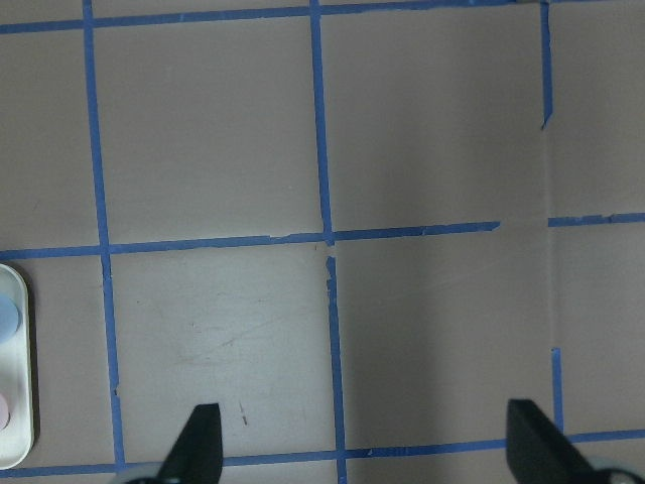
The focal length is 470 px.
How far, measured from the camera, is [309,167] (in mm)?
503

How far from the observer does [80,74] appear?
0.496 metres

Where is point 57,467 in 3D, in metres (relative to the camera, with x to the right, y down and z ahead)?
(-0.295, 0.246, 0.513)

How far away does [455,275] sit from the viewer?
509mm

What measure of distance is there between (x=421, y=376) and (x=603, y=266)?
23.2cm

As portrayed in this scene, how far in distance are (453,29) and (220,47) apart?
0.816 ft

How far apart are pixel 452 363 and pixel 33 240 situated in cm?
47.3

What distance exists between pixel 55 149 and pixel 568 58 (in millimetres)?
558

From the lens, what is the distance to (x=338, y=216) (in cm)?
50.5

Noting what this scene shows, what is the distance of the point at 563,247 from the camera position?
50.9cm

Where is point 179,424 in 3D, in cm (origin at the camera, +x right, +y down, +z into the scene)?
(-15.9, 19.7, 51.2)

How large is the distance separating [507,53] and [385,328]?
323 mm

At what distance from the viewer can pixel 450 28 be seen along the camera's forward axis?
498 mm

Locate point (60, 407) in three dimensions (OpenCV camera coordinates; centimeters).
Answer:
(-28.9, 17.9, 51.0)

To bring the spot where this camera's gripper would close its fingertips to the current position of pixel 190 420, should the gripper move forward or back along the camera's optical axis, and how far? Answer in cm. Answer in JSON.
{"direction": "back", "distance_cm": 2.7}

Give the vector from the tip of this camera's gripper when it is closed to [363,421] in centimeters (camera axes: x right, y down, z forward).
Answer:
(2.9, 13.8, 35.4)

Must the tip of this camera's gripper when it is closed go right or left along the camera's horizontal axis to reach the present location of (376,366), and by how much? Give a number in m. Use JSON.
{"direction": "right", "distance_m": 0.043}

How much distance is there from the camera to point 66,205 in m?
0.502

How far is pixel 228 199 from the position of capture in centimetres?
50.3

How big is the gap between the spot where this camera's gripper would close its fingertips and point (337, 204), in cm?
35.9

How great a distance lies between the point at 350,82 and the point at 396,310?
0.250 meters

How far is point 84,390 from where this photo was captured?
51.0cm
